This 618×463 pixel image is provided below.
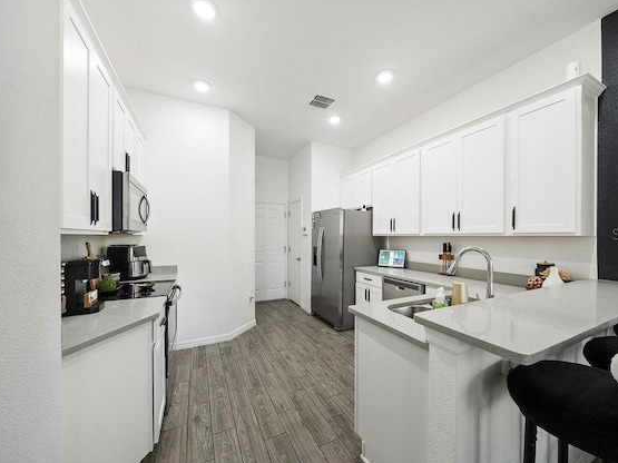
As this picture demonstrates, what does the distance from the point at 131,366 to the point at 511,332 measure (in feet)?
5.62

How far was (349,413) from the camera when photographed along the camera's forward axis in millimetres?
1829

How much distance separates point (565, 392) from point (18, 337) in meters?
1.48

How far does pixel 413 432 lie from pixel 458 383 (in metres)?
0.41

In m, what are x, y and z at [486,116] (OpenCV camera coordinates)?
(1.63, -1.05, 2.19)

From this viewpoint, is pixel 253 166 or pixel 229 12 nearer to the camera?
pixel 229 12

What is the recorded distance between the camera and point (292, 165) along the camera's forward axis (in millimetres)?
5153

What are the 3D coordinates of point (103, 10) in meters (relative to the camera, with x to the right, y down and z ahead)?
(-1.46, -1.58, 1.88)

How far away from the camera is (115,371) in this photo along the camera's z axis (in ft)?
4.04

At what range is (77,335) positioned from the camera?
111cm

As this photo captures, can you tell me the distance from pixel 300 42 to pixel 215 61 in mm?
839

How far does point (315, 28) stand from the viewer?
1953mm

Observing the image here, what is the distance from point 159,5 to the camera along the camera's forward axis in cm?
181

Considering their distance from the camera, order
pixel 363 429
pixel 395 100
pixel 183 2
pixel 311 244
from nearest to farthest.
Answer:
pixel 363 429
pixel 183 2
pixel 395 100
pixel 311 244

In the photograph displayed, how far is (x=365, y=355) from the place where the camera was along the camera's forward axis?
1354 mm

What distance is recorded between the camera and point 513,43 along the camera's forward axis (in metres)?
2.01

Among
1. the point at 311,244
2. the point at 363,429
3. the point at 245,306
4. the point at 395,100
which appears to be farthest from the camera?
the point at 311,244

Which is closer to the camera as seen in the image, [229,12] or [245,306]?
[229,12]

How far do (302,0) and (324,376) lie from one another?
303 centimetres

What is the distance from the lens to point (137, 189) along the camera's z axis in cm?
217

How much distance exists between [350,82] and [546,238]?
237 centimetres

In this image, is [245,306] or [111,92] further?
[245,306]

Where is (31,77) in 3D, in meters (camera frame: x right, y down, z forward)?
(-0.70, -0.39, 0.68)
